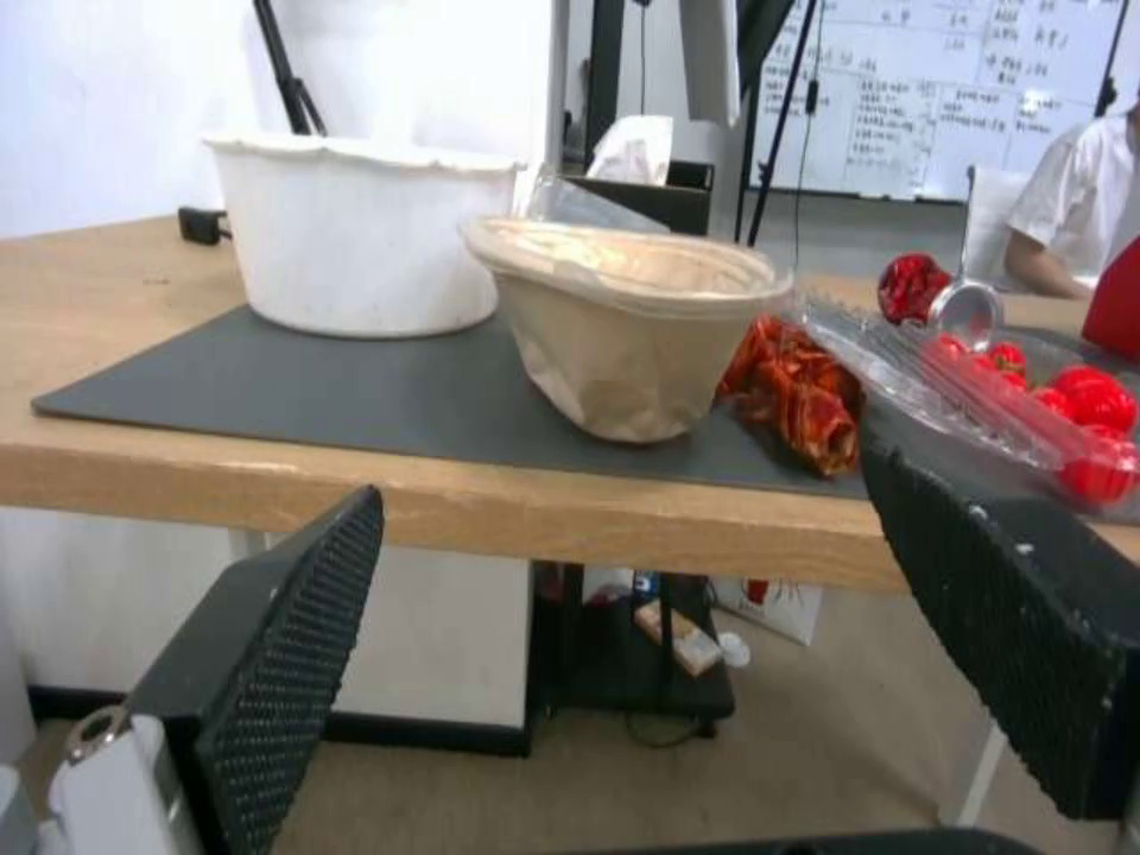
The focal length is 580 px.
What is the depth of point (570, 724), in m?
1.207
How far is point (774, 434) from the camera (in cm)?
31.0
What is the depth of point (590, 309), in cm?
23.5
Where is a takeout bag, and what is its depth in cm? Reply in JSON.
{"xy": [627, 322], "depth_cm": 23.0}
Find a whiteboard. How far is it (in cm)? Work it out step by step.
Location: (936, 87)
Opposite edges: (793, 100), (1096, 100)
Apparent span = 1096 - 793 = 303 px
True span ~ 129.8 cm
Depth = focal length * true span / apparent span = 580 * 129.8 / 303 = 248.5 cm
